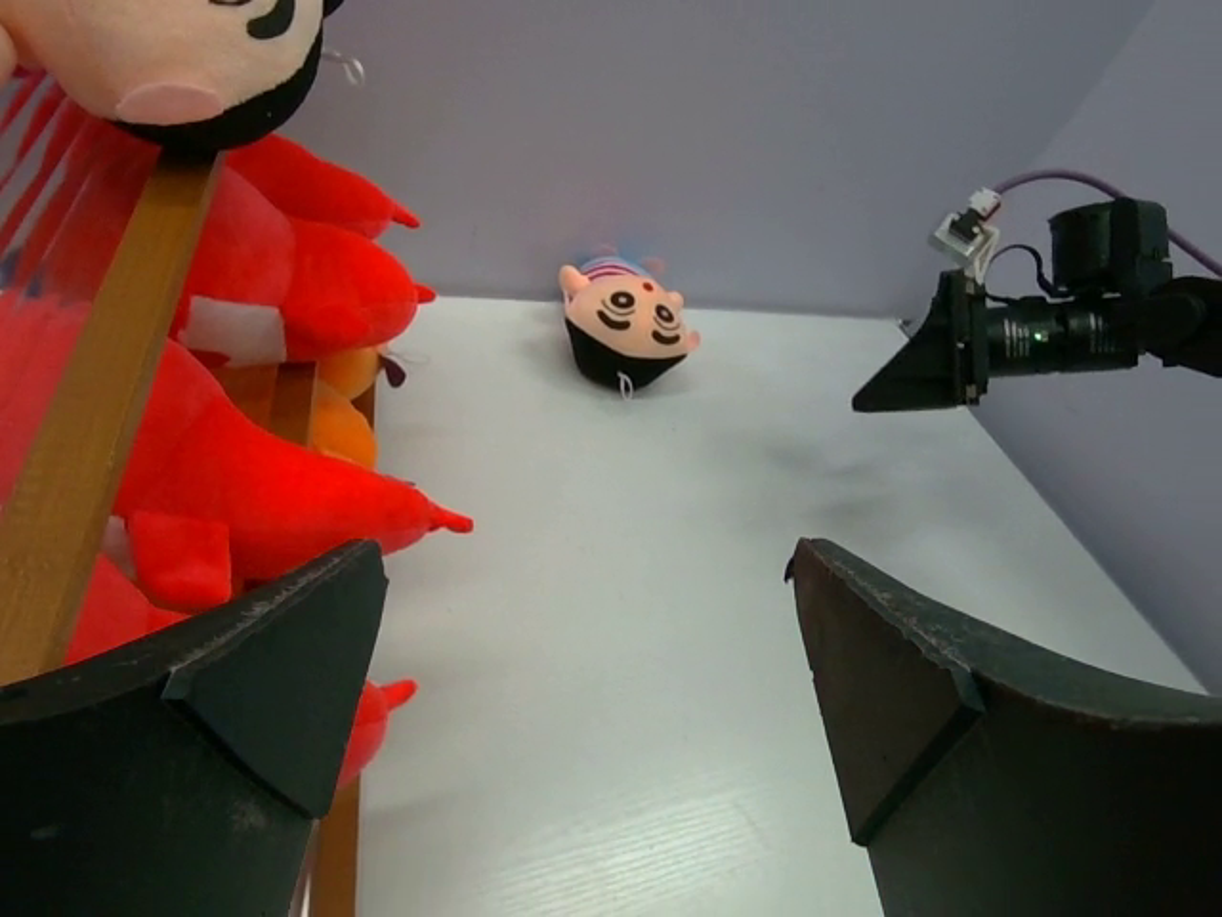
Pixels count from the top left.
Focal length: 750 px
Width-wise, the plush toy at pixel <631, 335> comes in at 12 cm.
